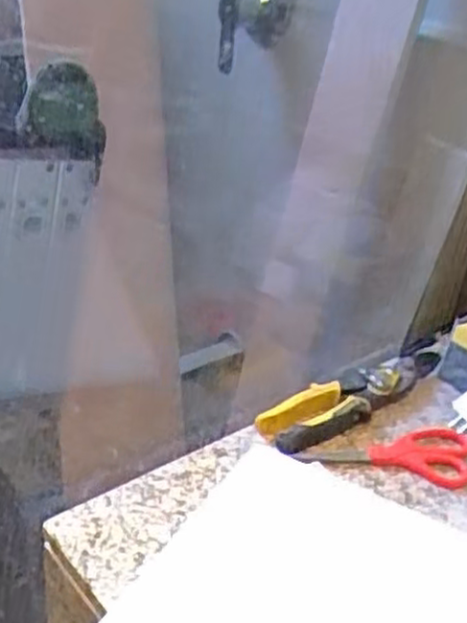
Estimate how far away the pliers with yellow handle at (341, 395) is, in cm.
75.3
